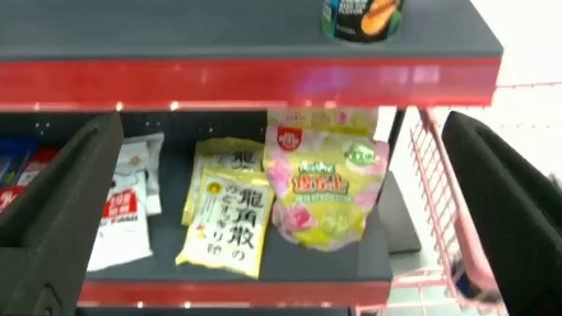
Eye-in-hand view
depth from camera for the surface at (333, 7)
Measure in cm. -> 32.6 cm
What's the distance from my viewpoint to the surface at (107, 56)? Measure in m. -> 0.324 m
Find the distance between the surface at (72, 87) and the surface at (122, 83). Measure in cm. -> 4.3 cm
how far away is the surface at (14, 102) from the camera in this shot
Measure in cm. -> 33.1 cm
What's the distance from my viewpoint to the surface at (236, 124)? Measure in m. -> 0.802 m
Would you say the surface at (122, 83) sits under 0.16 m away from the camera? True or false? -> False
